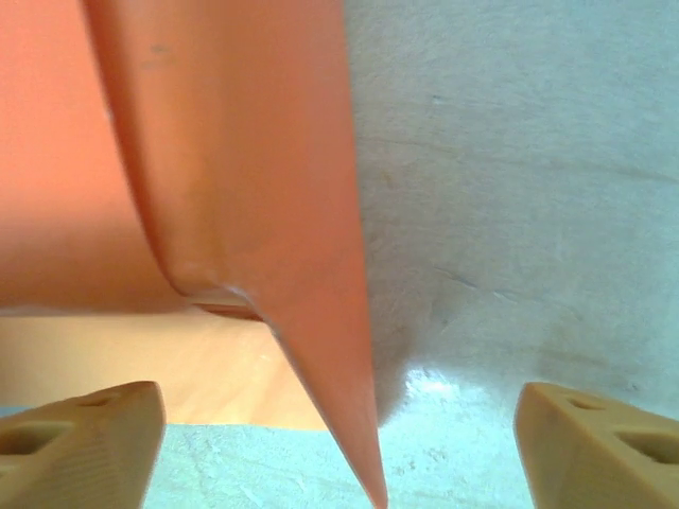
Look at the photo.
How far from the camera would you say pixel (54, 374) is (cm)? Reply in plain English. Pixel (54, 374) lies at roughly 13.9 cm from the camera.
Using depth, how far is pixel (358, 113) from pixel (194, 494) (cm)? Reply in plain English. The estimated distance from pixel (194, 494) to pixel (358, 113) is 13.3 cm.
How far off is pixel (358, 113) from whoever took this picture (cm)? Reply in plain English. The depth of pixel (358, 113) is 10.0 cm.
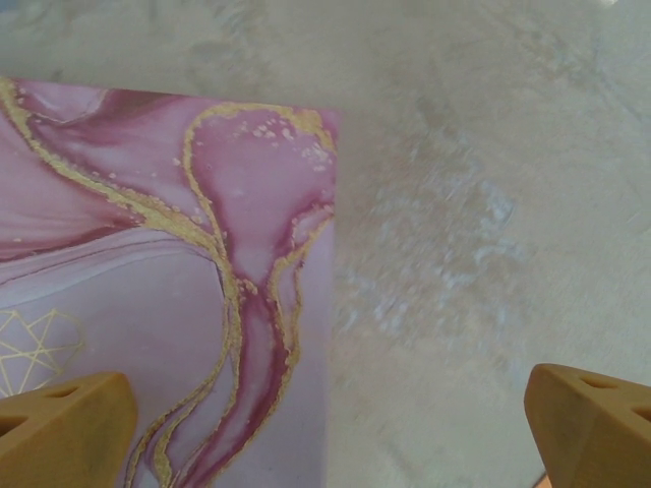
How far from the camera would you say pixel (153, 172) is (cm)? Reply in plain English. Pixel (153, 172) lies at roughly 12.3 cm from the camera.
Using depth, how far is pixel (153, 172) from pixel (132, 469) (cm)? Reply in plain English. The estimated distance from pixel (132, 469) to pixel (153, 172) is 8.5 cm.
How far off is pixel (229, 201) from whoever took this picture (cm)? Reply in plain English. The depth of pixel (229, 201) is 12.6 cm.
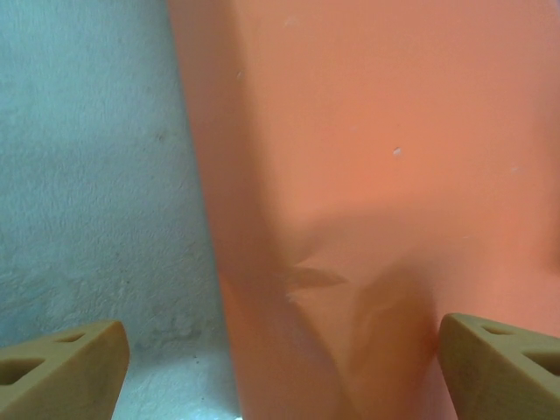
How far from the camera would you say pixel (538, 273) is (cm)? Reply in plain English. Pixel (538, 273) lies at roughly 11.9 cm from the camera.
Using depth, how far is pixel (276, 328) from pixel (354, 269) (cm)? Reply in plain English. The estimated distance from pixel (354, 269) to pixel (276, 328) is 2.6 cm.
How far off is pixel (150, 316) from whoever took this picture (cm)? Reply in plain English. The depth of pixel (150, 316) is 12.8 cm.
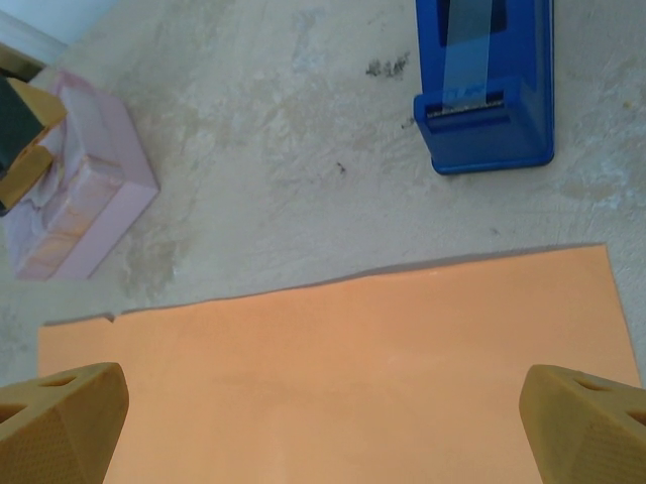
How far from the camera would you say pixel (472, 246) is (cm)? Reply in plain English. Pixel (472, 246) lies at roughly 22.1 cm from the camera.
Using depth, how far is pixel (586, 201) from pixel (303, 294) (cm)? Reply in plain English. The estimated distance from pixel (303, 294) to pixel (586, 201) is 17.5 cm.
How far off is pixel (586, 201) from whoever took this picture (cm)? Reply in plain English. The depth of pixel (586, 201) is 19.5 cm.
